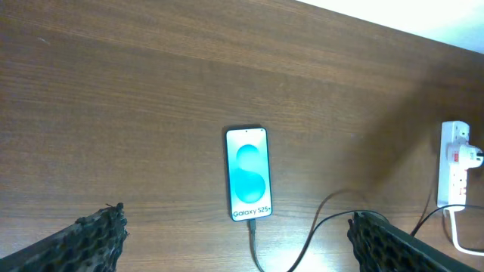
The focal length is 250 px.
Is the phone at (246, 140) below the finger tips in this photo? No.
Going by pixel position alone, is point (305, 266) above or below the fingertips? In the 2D image, point (305, 266) is below the fingertips.
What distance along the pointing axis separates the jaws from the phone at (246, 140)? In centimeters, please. Still 31.1 centimeters.
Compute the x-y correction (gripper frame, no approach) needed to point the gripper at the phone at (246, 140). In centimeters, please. The gripper should go 0.6 centimeters to the right and 12.1 centimeters down.
